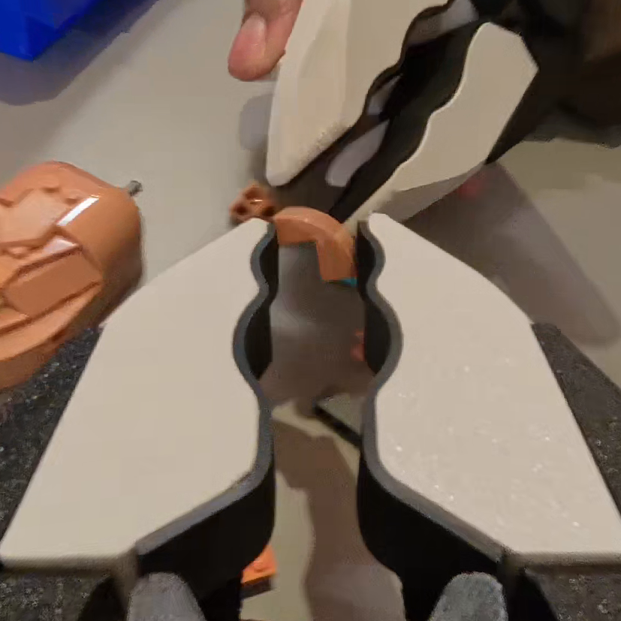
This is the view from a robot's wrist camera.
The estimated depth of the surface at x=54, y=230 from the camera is 185 mm.
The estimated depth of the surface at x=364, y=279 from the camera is 119 mm.
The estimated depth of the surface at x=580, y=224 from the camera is 288 mm.
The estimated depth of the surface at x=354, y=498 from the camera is 190 mm.
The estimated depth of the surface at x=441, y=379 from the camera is 85 mm.
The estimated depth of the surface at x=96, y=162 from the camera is 249 mm.
